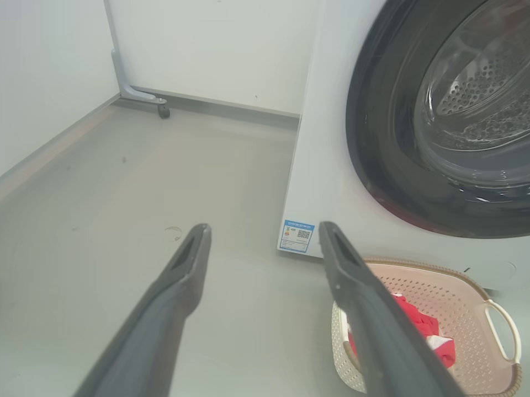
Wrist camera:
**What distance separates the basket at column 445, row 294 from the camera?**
558 mm

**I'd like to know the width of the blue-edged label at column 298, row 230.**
66 mm

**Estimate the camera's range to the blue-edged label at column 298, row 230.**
617 mm

